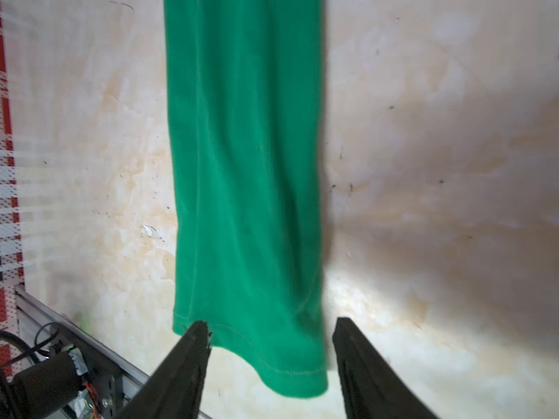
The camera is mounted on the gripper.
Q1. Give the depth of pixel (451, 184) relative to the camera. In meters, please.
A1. Its depth is about 0.118 m.

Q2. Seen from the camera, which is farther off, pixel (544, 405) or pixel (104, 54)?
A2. The more distant is pixel (104, 54).

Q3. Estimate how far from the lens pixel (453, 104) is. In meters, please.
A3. Pixel (453, 104) sits about 0.114 m away.

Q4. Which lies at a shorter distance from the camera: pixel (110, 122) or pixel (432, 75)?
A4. Pixel (432, 75) is closer.

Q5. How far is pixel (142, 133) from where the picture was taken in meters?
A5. Close to 0.232 m.

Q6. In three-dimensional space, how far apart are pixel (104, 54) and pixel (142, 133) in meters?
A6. It's about 0.108 m.

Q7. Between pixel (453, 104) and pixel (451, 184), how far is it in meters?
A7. Somewhere around 0.036 m.

